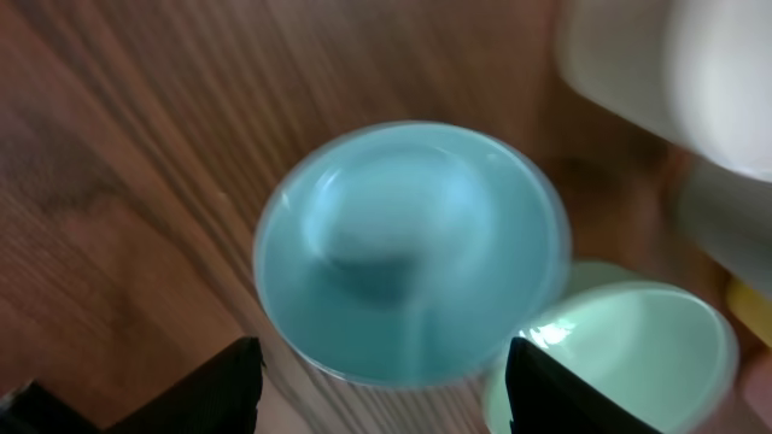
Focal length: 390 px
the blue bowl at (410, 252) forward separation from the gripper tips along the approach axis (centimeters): 10.4
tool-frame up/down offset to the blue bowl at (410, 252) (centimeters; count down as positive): 3.3
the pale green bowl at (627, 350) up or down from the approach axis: down
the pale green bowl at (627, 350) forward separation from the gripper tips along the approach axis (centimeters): 10.6
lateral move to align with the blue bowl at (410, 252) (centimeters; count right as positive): 1.2
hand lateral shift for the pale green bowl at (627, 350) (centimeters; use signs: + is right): 14.6
